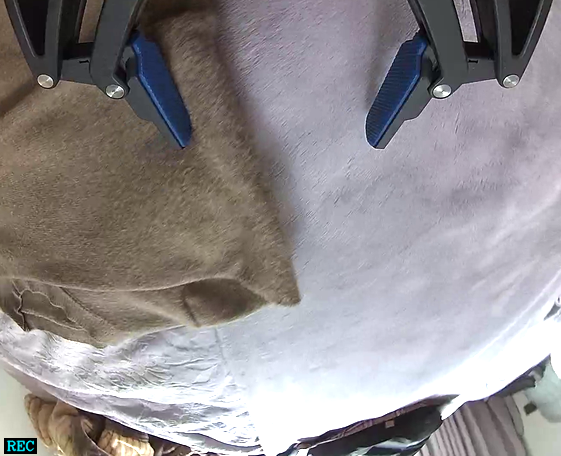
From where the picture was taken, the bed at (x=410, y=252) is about 0.16 m away.
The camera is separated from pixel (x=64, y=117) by 0.09 m.
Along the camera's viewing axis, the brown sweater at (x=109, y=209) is 0.12 m out.
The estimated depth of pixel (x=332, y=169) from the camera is 0.13 m.
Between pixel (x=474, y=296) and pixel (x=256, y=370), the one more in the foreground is pixel (x=474, y=296).
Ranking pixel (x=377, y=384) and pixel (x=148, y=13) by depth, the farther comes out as pixel (x=377, y=384).
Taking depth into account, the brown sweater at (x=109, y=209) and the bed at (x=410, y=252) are 0.18 m apart.
